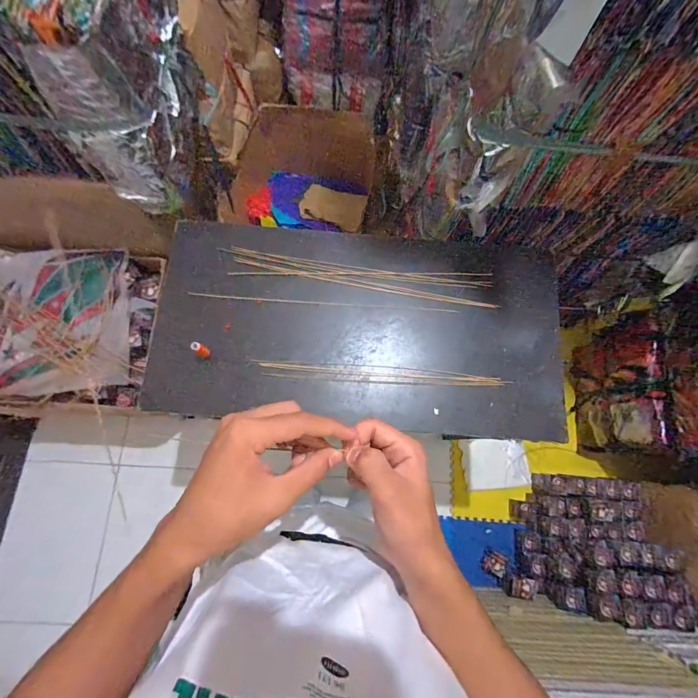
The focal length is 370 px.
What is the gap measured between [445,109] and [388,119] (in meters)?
0.560

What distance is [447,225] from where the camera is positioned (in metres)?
0.884

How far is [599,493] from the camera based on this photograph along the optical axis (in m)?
1.207

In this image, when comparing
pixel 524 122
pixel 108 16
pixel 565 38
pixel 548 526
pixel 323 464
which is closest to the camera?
pixel 323 464

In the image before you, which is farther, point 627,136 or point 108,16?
point 627,136

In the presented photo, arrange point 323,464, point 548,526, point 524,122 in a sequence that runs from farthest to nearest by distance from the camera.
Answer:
point 548,526
point 524,122
point 323,464

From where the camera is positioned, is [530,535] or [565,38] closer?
[565,38]

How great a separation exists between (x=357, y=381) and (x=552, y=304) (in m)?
0.414

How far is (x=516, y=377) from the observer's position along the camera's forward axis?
697 mm

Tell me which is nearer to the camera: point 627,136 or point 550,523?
point 627,136

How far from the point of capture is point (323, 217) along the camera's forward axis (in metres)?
1.331

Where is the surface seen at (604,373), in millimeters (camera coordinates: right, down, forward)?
(880, 83, 1264)

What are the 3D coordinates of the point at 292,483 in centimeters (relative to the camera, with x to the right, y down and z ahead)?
(-4.3, 10.3, 28.1)

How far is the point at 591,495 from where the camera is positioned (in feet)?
3.941

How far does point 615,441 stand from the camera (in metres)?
1.205

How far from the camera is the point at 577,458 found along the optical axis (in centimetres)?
136.1

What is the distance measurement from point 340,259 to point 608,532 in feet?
3.911

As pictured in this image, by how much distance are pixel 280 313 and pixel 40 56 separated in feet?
1.662

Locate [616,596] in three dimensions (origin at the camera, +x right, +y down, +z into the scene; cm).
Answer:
(74.3, 68.7, 102.0)

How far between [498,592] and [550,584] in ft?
0.548

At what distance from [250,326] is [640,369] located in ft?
3.770

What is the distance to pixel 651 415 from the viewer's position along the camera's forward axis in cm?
107.7

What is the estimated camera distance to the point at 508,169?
0.733 meters
